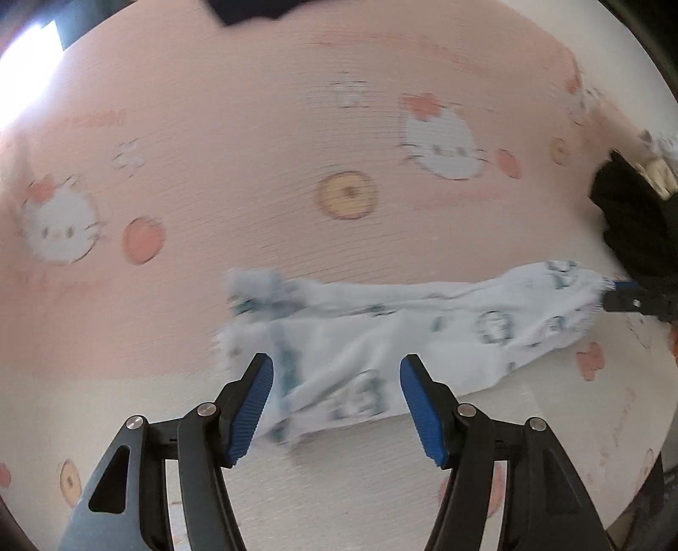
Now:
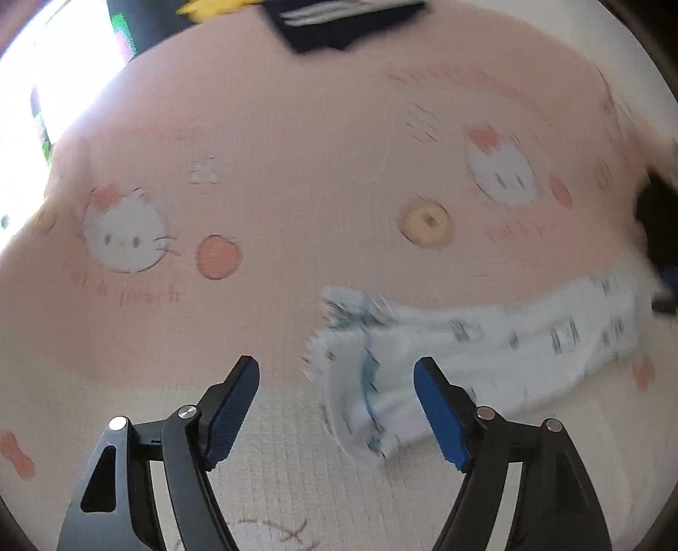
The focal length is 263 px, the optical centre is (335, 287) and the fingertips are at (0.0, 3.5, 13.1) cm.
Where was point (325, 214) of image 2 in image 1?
[241, 189]
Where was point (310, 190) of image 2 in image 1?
[228, 165]
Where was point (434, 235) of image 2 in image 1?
[354, 207]
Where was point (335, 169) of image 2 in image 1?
[253, 142]
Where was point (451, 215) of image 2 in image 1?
[374, 186]
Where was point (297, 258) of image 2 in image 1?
[214, 236]
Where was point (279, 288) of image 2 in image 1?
[196, 267]
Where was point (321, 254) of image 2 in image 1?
[236, 231]
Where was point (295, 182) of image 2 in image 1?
[214, 157]
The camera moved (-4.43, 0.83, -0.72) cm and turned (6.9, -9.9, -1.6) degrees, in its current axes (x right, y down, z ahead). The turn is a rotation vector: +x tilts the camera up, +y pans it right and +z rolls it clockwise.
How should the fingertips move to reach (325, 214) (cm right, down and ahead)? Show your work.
Match in image 1: (241, 189)
Lens distortion: too large to triangulate
Depth by eye ~ 30.5 cm
Right of the camera ~ -1.2 cm
Down from the camera ~ -8.8 cm
From the fingertips = (right, down, depth) - fingertips = (-1.2, -8.8, 30.5) - (0.0, 3.5, 13.1) = (-1.2, -12.3, 17.4) cm
Between the fingers? no
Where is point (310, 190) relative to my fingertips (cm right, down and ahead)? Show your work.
Match in image 1: (228, 165)
Lens distortion: too large to triangulate
Depth by eye ~ 30.7 cm
Right of the camera ~ -3.2 cm
Down from the camera ~ -12.0 cm
From the fingertips = (right, down, depth) - fingertips = (-3.2, -12.0, 30.7) - (0.0, 3.5, 13.1) = (-3.2, -15.5, 17.6) cm
Between the fingers? no
